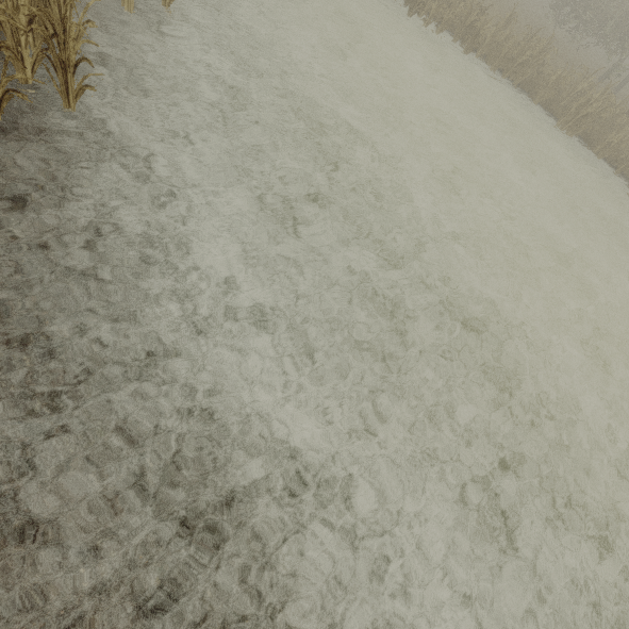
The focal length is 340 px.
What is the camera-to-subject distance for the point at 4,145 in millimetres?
3993

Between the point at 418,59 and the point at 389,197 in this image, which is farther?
the point at 418,59

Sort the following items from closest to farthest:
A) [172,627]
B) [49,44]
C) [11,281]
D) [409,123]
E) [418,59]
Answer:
[172,627]
[11,281]
[49,44]
[409,123]
[418,59]

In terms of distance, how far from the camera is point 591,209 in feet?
43.7

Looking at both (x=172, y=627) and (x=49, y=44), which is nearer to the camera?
(x=172, y=627)

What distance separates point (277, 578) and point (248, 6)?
39.1ft

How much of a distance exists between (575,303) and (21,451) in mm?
11211

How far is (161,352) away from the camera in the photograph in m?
3.70

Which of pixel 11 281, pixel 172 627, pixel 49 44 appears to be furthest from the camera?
pixel 49 44

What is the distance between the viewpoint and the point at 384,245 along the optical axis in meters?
6.54

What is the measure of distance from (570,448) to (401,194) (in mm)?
5898

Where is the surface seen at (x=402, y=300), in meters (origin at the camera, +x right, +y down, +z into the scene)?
(1.53, -0.24, 5.99)

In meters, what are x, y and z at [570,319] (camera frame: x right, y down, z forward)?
(6.25, 0.13, 8.49)

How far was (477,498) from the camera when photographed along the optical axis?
4.68m

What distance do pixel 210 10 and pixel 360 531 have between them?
10642 mm

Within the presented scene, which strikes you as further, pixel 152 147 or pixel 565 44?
pixel 565 44

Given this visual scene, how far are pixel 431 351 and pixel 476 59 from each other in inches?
661

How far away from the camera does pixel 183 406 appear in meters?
3.54

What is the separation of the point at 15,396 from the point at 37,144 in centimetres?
324

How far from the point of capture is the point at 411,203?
25.5 ft

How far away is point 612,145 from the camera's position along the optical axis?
1542cm

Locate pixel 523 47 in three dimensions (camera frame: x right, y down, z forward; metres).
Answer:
(8.96, -11.50, 14.86)

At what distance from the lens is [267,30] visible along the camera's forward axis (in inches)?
339
